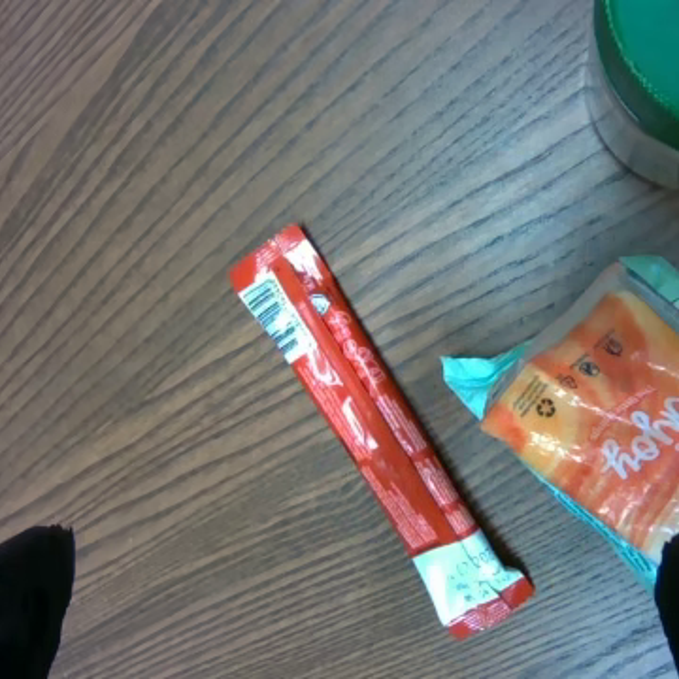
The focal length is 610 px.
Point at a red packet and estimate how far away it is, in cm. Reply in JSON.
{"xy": [283, 281], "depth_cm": 22.0}
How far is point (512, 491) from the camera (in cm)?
21.3
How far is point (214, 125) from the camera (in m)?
0.23
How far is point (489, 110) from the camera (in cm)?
19.9
